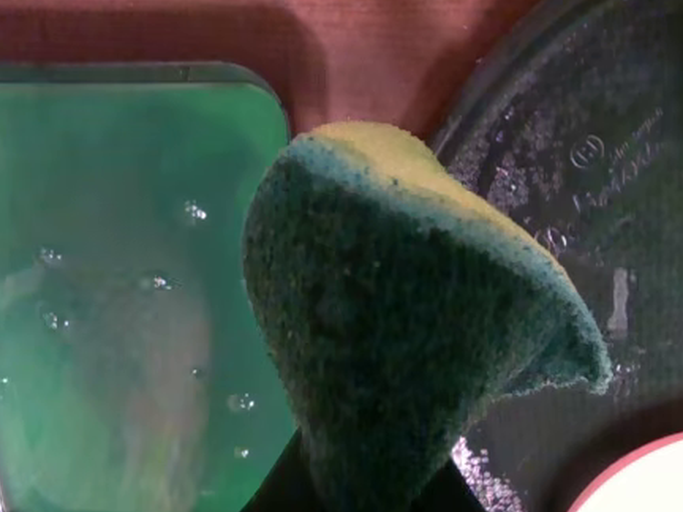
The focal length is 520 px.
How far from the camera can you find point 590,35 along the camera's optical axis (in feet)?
0.630

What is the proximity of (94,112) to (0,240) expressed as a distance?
0.080 meters

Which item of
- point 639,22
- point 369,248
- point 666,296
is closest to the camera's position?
point 369,248

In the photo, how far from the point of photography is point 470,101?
0.202 metres

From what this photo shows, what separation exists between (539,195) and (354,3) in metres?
0.109

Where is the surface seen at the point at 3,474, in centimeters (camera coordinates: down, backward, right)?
(12.0, -28.9, -18.5)

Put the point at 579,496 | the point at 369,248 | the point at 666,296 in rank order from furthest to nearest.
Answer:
the point at 579,496 → the point at 666,296 → the point at 369,248

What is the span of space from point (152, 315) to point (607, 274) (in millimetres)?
212

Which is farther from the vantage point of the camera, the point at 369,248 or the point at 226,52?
the point at 226,52

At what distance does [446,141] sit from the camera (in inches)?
8.17

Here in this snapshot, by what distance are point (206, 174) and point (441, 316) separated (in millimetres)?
182

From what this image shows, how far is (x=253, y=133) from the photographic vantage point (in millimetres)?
220

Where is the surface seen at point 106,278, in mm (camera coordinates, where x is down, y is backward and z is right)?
(11, -248, -111)

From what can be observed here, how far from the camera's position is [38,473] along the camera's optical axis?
0.289m

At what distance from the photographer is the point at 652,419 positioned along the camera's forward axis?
0.242 metres

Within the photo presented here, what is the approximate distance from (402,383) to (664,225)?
0.197 metres

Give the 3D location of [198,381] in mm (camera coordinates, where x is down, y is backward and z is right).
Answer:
(63, -262, -72)

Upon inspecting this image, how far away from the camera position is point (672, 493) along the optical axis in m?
0.245

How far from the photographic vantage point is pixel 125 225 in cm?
23.9

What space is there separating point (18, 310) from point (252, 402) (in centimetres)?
12.3

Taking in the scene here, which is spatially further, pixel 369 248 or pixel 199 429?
pixel 199 429

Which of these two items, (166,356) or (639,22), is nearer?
(639,22)

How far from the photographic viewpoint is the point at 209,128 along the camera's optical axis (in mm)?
221
